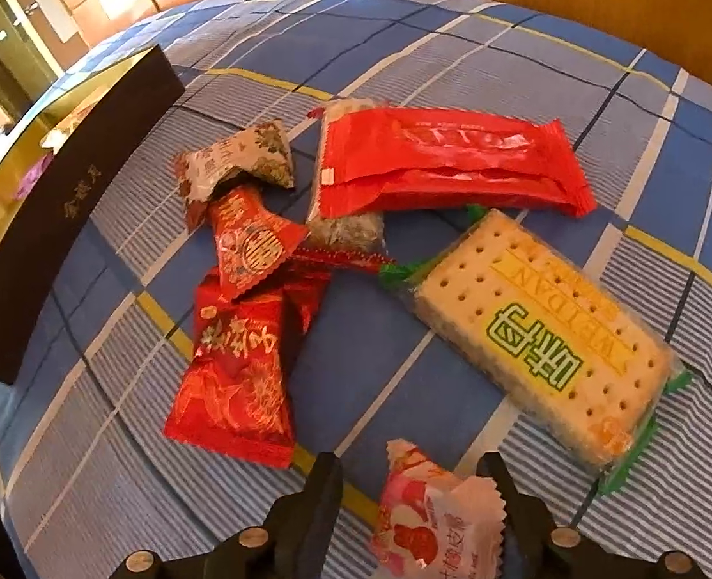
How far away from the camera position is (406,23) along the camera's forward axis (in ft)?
0.87

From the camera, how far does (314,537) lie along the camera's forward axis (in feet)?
0.24

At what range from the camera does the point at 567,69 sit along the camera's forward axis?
0.21 metres

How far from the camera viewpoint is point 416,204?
14.8 cm

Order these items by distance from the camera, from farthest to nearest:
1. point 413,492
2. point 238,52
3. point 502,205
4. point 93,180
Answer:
point 238,52, point 93,180, point 502,205, point 413,492

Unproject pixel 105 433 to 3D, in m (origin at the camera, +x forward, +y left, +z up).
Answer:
(0.148, 0.119, -0.059)

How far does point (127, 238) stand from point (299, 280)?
0.434ft

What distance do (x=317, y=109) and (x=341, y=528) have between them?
0.647 ft

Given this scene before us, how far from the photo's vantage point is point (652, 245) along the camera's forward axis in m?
0.14

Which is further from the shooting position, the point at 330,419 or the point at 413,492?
the point at 330,419

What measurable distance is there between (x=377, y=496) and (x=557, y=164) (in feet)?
0.51

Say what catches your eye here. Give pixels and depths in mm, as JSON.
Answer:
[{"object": "cracker pack", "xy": [545, 336], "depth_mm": 113}, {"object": "long red pack", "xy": [449, 167], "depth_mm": 146}, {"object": "pink candy packet", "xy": [443, 544], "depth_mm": 81}]

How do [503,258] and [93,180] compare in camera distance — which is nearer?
[503,258]

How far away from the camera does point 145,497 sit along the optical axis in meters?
0.13

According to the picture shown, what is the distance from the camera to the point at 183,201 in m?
0.21

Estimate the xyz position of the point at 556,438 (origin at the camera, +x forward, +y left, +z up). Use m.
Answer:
(0.109, -0.065, -0.047)

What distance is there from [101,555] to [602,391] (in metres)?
0.21

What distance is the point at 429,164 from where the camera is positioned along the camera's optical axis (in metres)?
0.15
